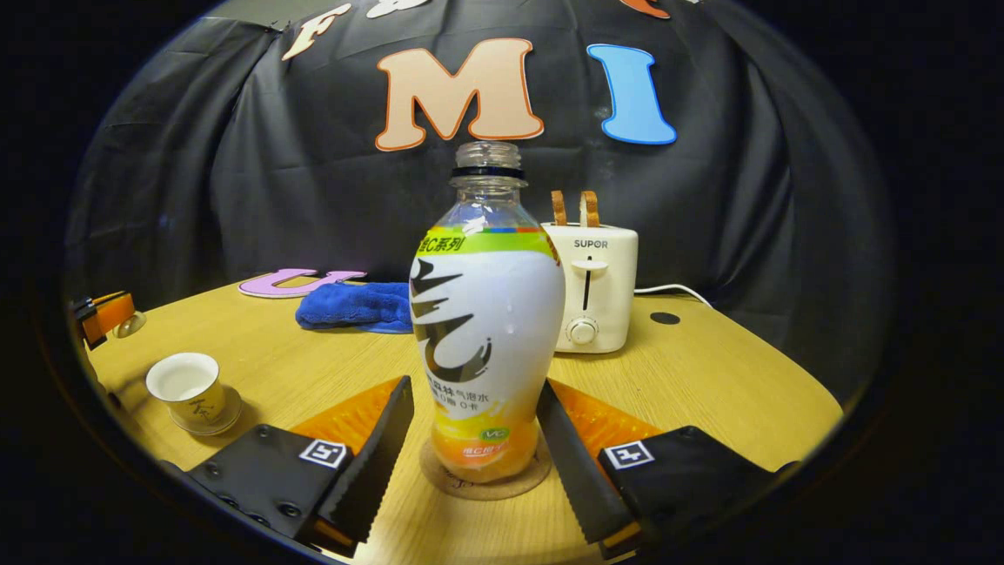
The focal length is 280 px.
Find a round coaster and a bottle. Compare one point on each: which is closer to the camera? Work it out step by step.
Round coaster: at (540, 467), depth ≈ 14.3 cm
Bottle: at (486, 281), depth ≈ 9.3 cm
Comparison: 9.3 < 14.3
Closer to the camera: bottle
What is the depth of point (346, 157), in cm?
69.7
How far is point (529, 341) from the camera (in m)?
0.099
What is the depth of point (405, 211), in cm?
71.7
